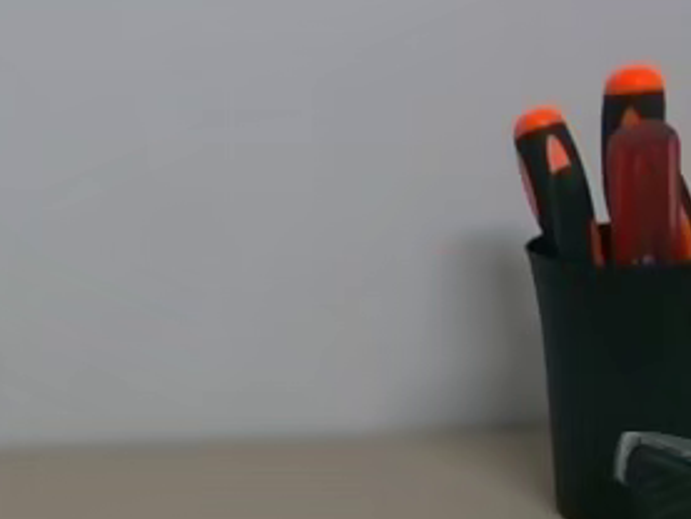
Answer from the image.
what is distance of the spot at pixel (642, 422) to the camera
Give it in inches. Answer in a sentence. It's roughly 16.3 inches from the lens.
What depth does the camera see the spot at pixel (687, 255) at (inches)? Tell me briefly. Around 16.0 inches.
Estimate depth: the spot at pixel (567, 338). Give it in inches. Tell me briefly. 16.4 inches.
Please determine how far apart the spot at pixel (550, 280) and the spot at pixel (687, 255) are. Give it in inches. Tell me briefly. Close to 2.0 inches.
